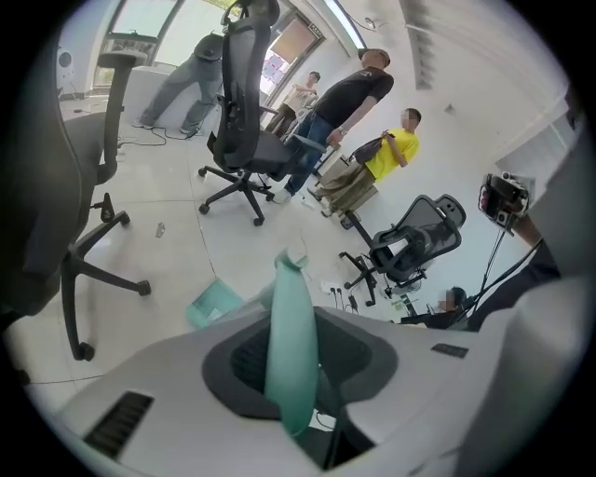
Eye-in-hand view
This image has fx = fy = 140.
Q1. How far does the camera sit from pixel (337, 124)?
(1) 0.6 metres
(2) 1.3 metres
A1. (2) 1.3 metres

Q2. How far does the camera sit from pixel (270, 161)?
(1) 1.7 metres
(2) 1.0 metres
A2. (2) 1.0 metres

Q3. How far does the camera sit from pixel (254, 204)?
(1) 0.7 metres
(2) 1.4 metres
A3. (2) 1.4 metres

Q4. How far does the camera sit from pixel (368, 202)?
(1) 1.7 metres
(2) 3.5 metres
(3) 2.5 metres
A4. (2) 3.5 metres

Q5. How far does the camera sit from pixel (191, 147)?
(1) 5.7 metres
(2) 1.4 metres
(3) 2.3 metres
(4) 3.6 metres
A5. (2) 1.4 metres

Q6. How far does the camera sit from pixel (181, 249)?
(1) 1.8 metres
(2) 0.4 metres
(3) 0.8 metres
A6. (3) 0.8 metres

